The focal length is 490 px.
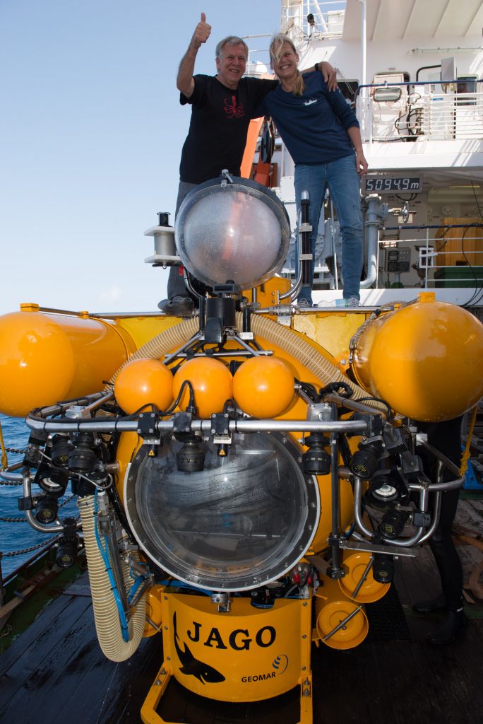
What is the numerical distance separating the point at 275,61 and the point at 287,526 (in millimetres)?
2729

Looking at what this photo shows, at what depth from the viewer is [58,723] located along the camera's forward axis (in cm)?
219

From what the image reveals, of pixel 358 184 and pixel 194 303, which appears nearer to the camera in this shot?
pixel 194 303

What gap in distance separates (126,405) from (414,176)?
8.15 m

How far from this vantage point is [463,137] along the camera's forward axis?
8594 mm

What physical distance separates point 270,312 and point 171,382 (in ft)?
2.28

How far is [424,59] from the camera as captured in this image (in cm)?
943

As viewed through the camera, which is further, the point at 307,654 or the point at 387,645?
the point at 387,645

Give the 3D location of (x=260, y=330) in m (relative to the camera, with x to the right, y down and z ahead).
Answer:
(0.08, -0.13, 2.06)

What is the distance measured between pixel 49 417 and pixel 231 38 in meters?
2.35

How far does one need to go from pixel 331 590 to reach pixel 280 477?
0.85m

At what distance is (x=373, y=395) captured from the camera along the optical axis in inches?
75.4

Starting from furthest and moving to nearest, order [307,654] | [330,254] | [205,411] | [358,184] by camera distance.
[330,254] → [358,184] → [307,654] → [205,411]

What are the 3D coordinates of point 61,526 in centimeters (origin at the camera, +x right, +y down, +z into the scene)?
(-71, 64, 191)

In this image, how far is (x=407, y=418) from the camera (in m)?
1.91

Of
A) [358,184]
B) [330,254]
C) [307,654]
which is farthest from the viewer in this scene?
[330,254]

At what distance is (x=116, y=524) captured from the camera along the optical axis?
1975 mm

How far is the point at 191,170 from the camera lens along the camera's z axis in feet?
9.86

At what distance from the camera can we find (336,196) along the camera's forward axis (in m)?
3.38

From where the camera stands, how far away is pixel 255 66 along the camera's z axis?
34.4ft

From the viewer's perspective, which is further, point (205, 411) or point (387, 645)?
point (387, 645)

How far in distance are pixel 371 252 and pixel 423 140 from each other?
2.64m

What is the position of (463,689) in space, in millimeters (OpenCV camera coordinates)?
(1071, 1579, 2346)
